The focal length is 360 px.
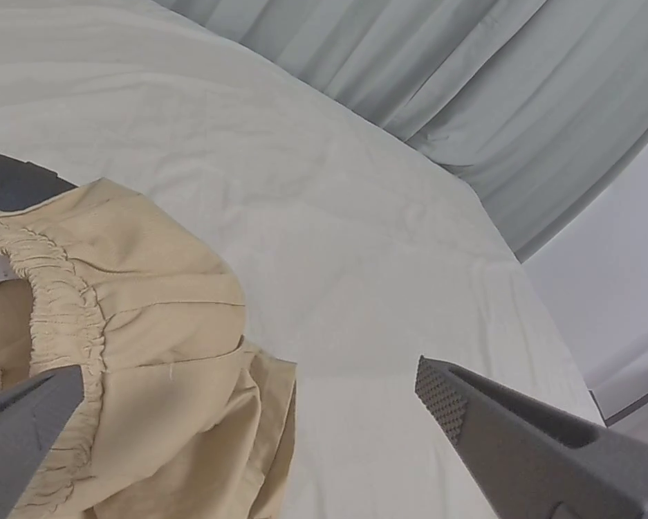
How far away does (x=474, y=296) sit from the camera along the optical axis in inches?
31.90

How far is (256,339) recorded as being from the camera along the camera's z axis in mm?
359

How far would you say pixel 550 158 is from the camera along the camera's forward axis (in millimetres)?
1598

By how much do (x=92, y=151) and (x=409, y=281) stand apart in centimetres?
53.4

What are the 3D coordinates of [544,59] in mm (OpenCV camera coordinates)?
(893, -711, 1178)

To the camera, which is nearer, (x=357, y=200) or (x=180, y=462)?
(x=180, y=462)

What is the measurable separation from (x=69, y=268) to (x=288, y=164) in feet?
1.729

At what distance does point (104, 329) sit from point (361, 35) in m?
1.167

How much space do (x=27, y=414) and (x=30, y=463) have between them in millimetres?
14

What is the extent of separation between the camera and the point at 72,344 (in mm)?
116

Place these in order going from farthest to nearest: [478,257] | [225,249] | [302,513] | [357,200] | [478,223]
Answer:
[478,223], [478,257], [357,200], [225,249], [302,513]

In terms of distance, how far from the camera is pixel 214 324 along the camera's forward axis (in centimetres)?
17.5

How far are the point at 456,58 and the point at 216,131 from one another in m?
0.994

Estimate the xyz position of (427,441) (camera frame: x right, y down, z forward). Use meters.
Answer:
(0.132, 0.225, 0.435)

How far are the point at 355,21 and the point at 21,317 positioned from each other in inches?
45.77

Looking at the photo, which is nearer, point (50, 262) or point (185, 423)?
point (50, 262)

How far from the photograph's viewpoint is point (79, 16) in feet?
1.513

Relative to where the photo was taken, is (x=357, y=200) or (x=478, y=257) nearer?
(x=357, y=200)

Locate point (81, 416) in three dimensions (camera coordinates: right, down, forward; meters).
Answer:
(-0.087, 0.064, 0.114)

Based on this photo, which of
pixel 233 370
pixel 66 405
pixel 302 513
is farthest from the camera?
pixel 302 513

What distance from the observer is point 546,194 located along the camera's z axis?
5.793ft

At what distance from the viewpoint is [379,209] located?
763 mm

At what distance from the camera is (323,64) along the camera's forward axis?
107.8 cm
